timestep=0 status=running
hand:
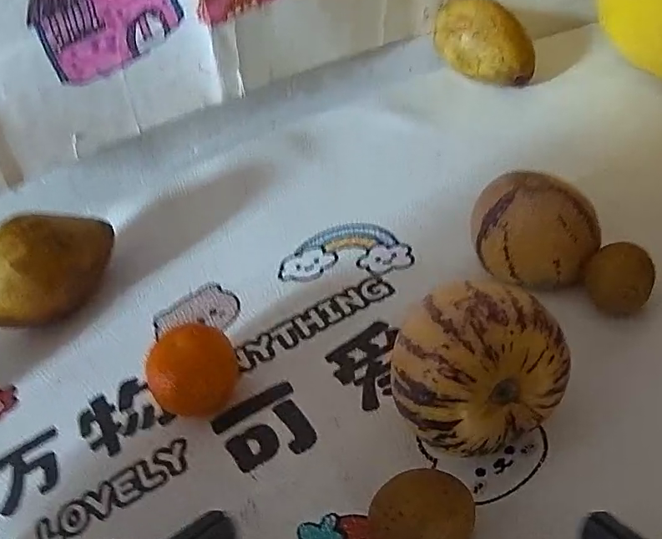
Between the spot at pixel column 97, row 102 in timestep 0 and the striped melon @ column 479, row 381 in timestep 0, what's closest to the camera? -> striped melon @ column 479, row 381 in timestep 0
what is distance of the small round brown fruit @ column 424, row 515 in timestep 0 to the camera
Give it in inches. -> 6.1
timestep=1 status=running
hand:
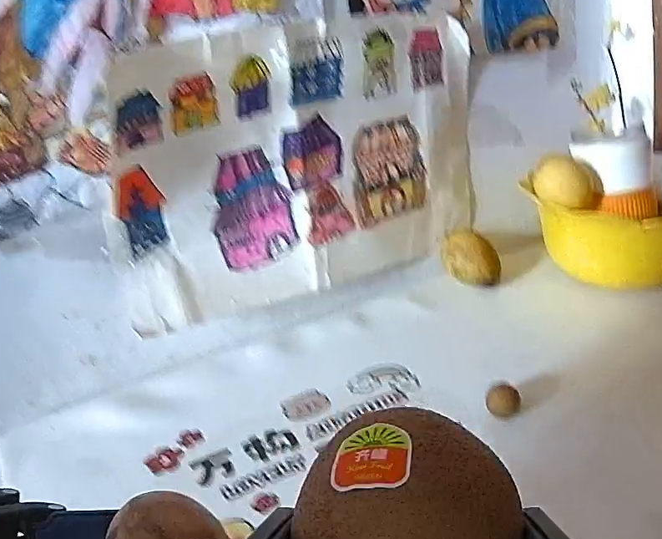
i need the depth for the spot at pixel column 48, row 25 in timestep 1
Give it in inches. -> 18.1
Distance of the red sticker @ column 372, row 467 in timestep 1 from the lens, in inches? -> 4.6
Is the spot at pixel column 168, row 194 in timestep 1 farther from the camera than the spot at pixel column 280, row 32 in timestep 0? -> yes
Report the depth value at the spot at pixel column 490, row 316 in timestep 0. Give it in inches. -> 6.5
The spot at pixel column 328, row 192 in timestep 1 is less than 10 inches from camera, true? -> no
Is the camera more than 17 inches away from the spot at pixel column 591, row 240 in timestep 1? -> yes
